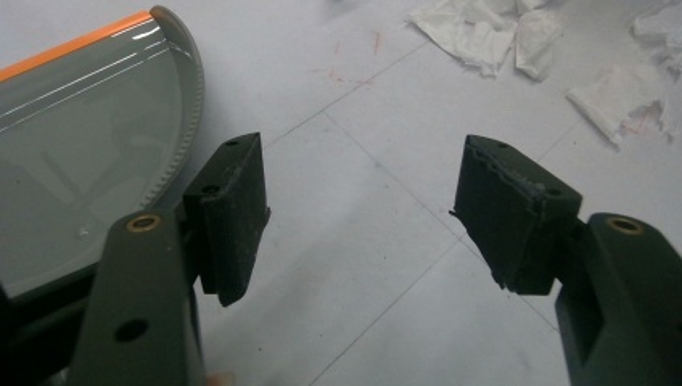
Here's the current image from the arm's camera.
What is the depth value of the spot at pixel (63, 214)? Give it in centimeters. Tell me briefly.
Estimated at 15.2 cm.
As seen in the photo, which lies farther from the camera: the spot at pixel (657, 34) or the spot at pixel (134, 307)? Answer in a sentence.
The spot at pixel (657, 34) is deeper.
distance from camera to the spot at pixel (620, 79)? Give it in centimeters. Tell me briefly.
19.3 cm or so.
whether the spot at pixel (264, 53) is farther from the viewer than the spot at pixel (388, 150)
yes
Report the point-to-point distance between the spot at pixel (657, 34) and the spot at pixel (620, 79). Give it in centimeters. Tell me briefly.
Looks like 5.3 cm.
